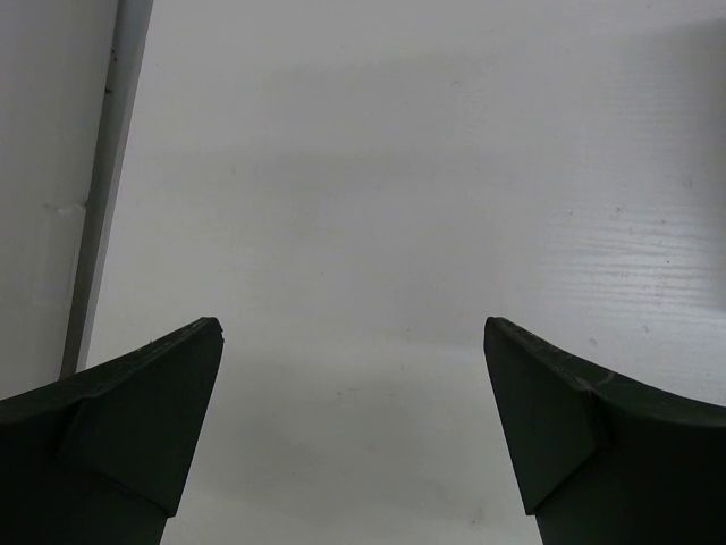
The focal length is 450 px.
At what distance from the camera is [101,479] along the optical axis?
8.5cm

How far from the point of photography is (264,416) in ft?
0.89

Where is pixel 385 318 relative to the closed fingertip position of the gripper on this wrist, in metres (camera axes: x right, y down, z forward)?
(0.017, 0.007, 0.106)

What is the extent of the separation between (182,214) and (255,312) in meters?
0.10

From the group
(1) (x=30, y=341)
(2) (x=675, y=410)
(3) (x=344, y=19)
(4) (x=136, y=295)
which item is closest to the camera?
(2) (x=675, y=410)

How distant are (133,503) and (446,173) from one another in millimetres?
218

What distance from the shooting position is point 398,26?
28.0 cm

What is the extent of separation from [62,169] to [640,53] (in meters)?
0.45

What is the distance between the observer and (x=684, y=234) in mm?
215

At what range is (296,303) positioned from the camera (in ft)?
0.90

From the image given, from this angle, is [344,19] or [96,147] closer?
[344,19]

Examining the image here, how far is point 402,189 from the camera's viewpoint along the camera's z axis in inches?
10.38

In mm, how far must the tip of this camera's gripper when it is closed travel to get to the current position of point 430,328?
107

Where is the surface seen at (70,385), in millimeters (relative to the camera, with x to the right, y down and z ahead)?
(-61, 22, 90)

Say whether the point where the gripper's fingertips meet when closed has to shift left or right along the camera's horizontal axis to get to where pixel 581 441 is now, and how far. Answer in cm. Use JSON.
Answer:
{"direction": "right", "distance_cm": 4.6}

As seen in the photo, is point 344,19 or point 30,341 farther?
point 30,341

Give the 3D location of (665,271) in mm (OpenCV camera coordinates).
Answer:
(146, -3, 215)

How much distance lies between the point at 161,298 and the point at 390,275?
6.51 inches

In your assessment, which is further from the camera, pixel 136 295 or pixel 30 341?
pixel 30 341

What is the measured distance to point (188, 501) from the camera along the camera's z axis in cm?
28.0

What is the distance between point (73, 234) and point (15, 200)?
5.6 cm

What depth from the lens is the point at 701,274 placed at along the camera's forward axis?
0.690ft

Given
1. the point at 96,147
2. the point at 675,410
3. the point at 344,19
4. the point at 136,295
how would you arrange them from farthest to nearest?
the point at 96,147 > the point at 136,295 > the point at 344,19 > the point at 675,410

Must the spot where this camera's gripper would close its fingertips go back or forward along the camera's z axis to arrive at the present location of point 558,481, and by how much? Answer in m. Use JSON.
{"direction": "back", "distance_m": 0.056}

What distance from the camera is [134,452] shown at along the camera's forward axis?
97 millimetres

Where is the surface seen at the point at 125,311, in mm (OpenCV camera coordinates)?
(-173, 24, 317)

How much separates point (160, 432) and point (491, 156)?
0.21 metres
